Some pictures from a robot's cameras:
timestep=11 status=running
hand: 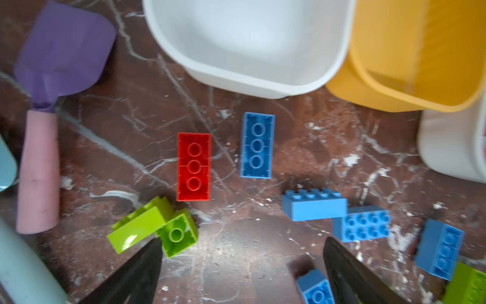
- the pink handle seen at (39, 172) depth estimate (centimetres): 14.7
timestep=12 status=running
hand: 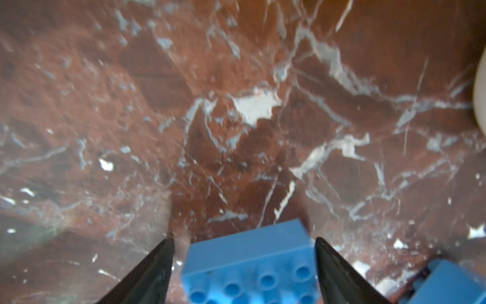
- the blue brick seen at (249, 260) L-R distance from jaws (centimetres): 0.4 right
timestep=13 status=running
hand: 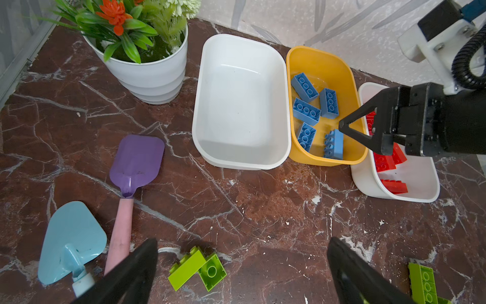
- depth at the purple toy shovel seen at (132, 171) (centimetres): 25.5
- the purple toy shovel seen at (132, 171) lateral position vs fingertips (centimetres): 16.2 left
